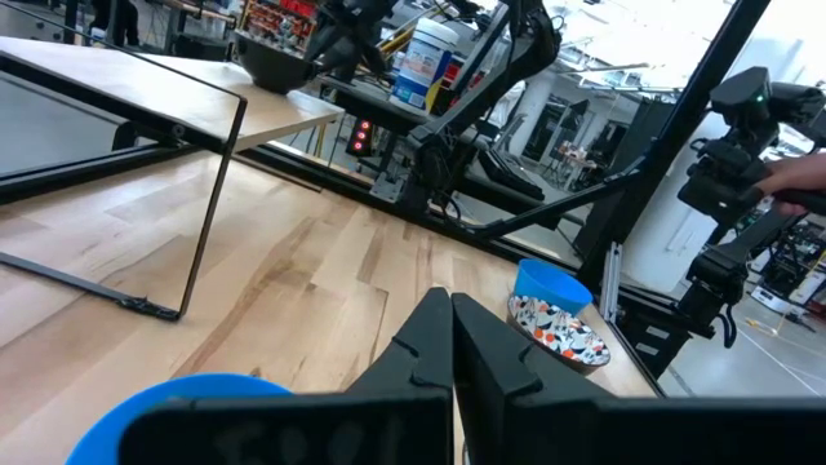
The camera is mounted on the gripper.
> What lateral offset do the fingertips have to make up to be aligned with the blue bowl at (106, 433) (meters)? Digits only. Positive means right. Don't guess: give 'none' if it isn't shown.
-0.153
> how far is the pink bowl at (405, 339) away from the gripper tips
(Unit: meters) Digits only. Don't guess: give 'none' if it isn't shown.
none
